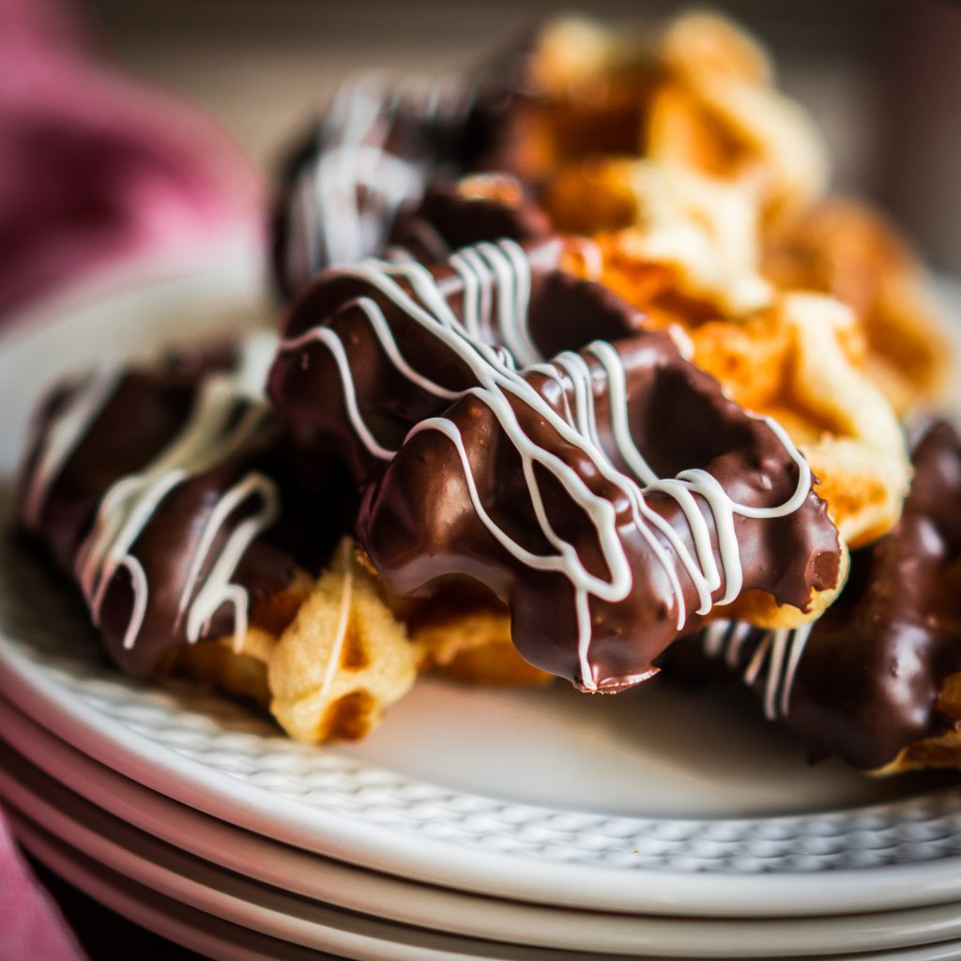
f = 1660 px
1. The spot at pixel (462, 366) is it farther from camera than the spot at pixel (91, 438)?
No.
2. Please verify whether the lens is less than 30 centimetres from the chocolate-covered waffle at (551, 457).
Yes.
3. If I drew a straight line from the chocolate-covered waffle at (551, 457) to the spot at pixel (62, 747), how long would it be?
7.9 centimetres
